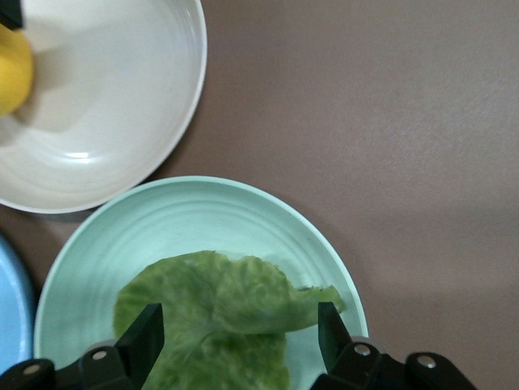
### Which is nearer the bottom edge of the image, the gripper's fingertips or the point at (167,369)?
the point at (167,369)

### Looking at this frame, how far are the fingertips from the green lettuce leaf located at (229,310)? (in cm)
1.4cm

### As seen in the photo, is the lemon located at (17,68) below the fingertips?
no

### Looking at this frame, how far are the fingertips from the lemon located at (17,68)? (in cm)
20.5cm

